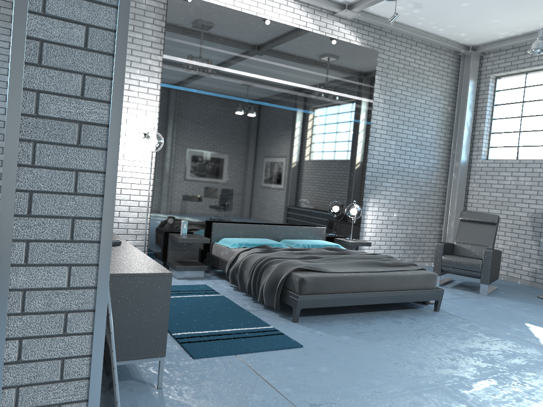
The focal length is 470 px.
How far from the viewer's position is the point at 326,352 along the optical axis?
141 inches

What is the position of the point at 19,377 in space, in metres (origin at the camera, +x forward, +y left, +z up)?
(1.38, 0.74, -0.51)

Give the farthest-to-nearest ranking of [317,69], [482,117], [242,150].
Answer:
[482,117] > [317,69] > [242,150]

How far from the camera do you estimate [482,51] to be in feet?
26.9

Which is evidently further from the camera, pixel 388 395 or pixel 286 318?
pixel 286 318

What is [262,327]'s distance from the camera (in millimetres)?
4034

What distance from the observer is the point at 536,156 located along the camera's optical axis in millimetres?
7683

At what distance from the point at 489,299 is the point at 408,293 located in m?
1.87

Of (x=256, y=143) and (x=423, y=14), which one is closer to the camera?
(x=256, y=143)

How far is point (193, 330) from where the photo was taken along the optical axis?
3.76 meters

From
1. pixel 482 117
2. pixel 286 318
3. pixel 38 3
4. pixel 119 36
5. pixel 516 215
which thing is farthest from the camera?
pixel 482 117

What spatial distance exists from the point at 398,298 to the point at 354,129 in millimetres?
3297

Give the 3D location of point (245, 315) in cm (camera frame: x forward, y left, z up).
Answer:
(433, 24, -103)

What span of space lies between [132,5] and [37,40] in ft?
16.2

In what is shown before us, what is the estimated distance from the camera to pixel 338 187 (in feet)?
23.9

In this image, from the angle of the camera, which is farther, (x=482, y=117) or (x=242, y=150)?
(x=482, y=117)

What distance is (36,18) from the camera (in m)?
1.33

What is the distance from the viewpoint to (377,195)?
25.9 feet

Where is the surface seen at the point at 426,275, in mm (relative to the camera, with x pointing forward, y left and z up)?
(5111, -1686, -781)

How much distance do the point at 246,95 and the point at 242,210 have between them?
1585mm

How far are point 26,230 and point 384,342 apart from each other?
10.7ft

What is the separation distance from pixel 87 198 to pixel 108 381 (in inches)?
31.9

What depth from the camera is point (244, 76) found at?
6.38 m
